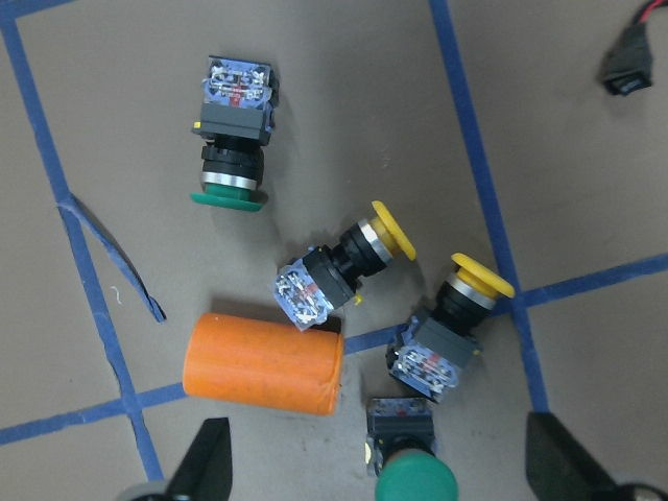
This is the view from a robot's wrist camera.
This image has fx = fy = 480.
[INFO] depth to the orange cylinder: 24.9 cm
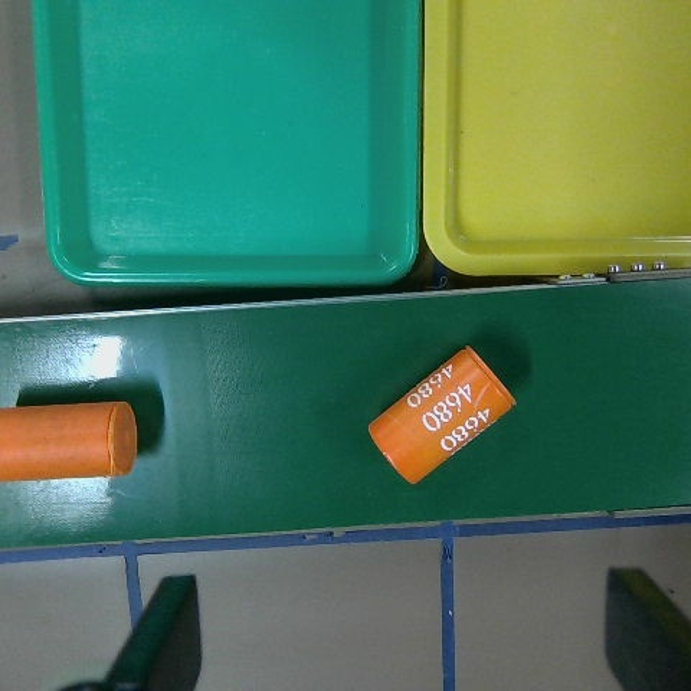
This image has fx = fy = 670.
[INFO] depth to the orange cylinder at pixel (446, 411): 39.9 cm
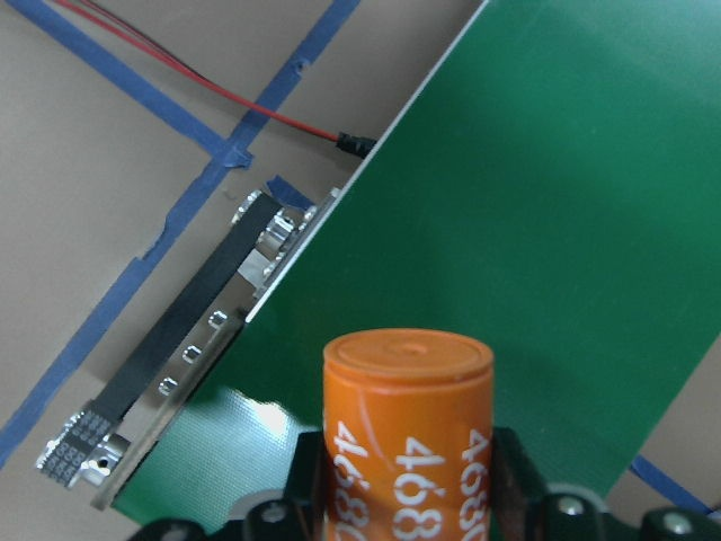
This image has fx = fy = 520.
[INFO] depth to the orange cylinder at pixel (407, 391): 12.9 cm
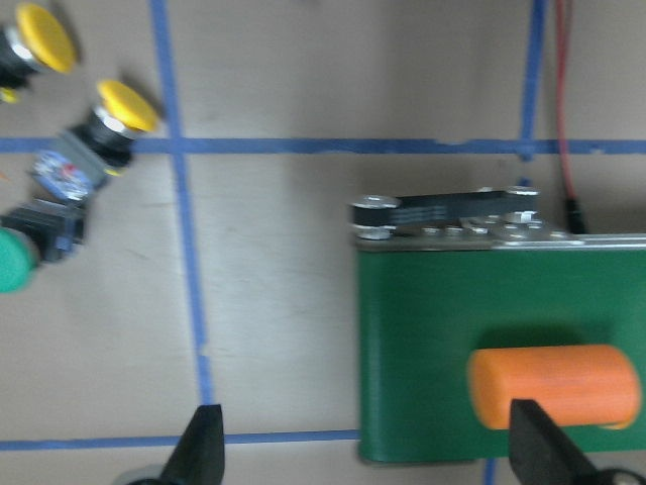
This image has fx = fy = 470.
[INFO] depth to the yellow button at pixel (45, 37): 26.8 cm
